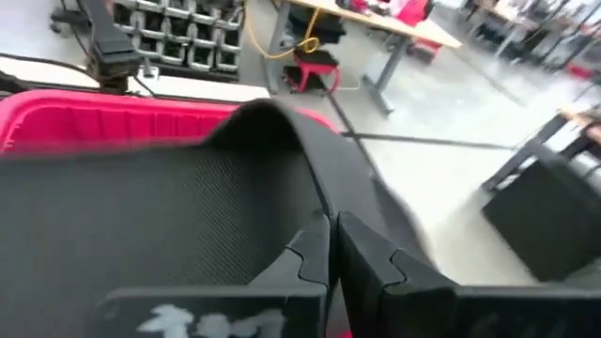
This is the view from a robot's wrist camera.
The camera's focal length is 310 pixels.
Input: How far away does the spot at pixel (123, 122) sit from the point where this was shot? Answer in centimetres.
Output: 41.0 centimetres.
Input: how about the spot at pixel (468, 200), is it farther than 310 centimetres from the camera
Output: No.
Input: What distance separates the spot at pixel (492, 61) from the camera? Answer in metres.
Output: 5.566 metres.
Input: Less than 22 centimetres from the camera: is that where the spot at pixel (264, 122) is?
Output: Yes.
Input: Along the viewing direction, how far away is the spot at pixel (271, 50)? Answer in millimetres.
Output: 2579 millimetres.
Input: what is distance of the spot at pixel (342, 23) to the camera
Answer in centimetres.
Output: 290.8 centimetres.
